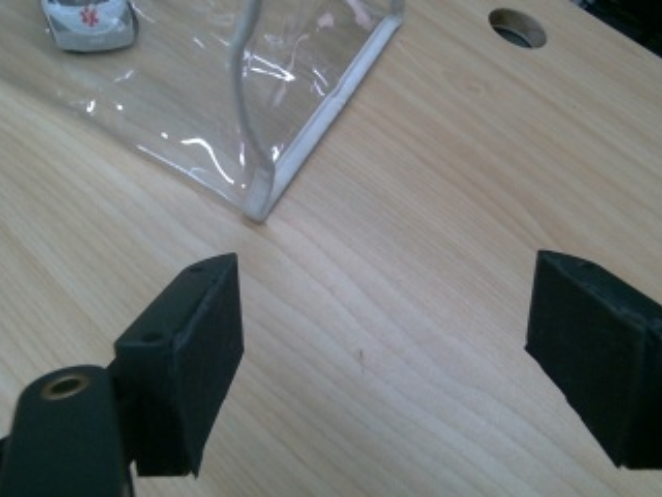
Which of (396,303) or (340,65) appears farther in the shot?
(340,65)

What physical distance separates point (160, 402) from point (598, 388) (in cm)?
7.1

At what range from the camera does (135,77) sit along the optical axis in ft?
0.81

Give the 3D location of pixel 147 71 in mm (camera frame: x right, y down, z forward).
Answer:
(-100, -98, 251)

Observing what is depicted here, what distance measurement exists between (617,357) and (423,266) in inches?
5.90

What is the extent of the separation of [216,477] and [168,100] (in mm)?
186

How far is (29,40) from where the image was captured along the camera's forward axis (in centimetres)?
24.7

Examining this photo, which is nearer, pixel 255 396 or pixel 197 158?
pixel 255 396

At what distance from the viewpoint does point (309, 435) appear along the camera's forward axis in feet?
0.57

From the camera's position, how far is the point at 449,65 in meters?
0.30

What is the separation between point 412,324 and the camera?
20.4 cm

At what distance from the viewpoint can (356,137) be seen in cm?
25.5

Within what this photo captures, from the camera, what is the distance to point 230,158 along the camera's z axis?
0.759ft

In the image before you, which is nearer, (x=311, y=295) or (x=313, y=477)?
(x=313, y=477)

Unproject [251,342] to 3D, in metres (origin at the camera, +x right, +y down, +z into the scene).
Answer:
(-0.033, 0.039, 0.187)

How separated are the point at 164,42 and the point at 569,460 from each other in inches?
11.78

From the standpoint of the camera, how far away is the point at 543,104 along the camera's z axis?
30.1 cm
